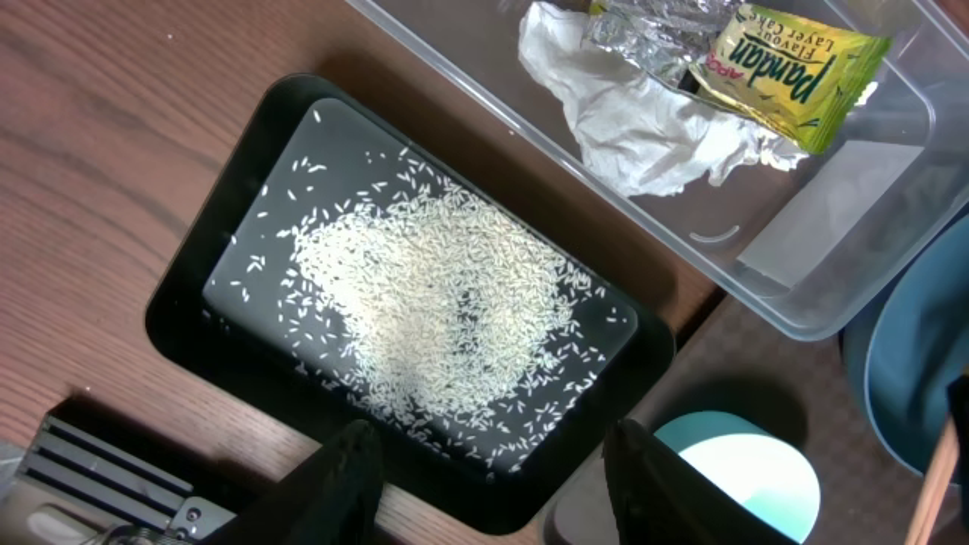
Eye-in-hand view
In the pointing direction, the distance still to close between the jaws and the black rice tray seen at (244, 324) is 7.9 inches.
To line the gripper up with the black rice tray seen at (244, 324), it needs to move 6.3 inches left.
